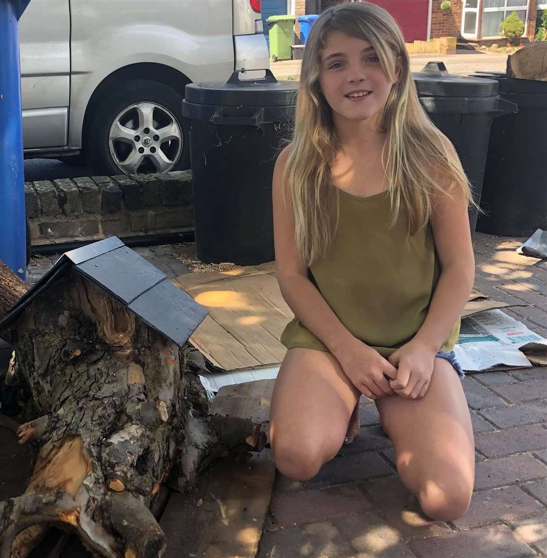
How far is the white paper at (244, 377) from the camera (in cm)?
328.1
